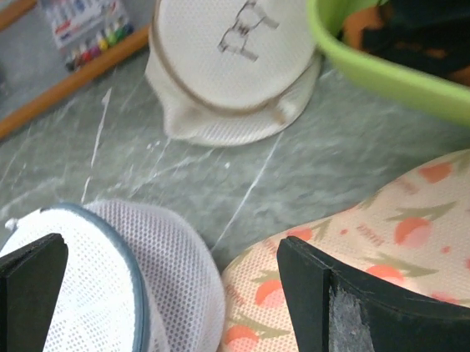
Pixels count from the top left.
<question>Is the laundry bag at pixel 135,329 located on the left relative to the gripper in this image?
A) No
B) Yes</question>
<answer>B</answer>
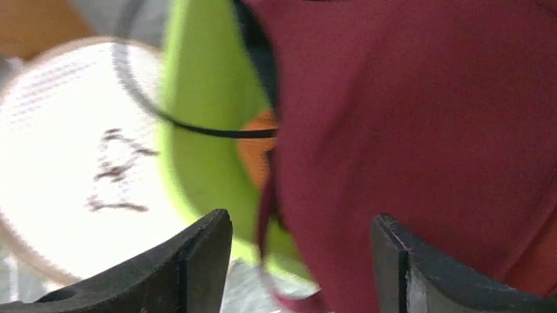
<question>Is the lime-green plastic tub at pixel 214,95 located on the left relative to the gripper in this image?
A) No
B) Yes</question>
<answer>B</answer>
